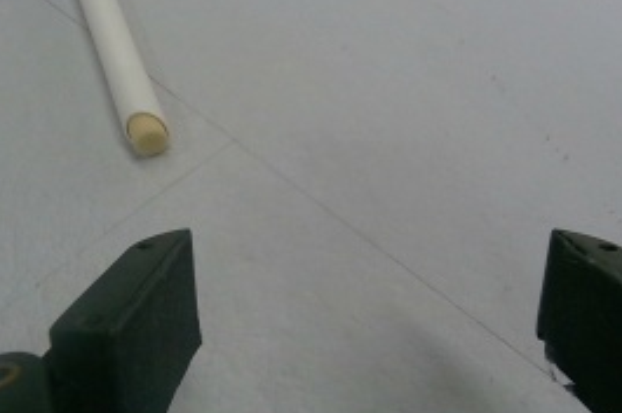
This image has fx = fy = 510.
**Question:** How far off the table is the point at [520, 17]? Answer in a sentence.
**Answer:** It's 0.000 m up.

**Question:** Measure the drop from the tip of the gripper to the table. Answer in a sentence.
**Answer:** The drop is 0.025 m.

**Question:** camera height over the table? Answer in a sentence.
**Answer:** The camera is at 0.122 m.

